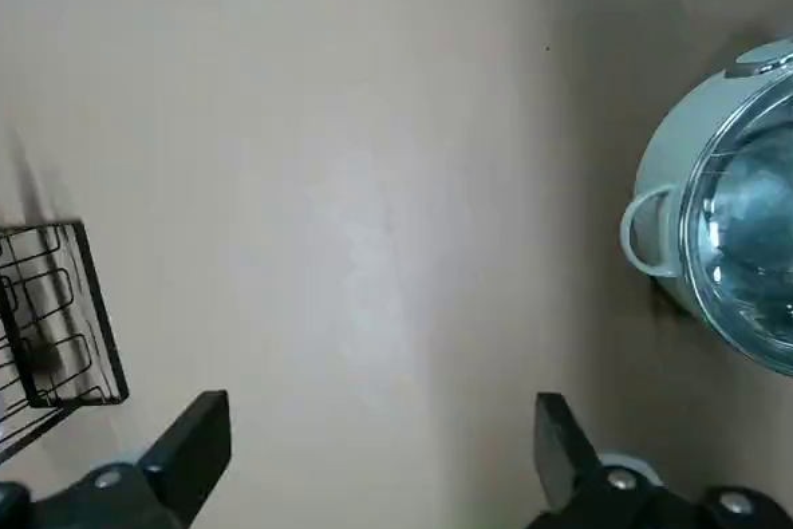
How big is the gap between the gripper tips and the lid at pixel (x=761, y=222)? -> 42.4 centimeters
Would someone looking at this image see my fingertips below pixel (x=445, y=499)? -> no
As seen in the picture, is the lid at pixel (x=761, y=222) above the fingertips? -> yes
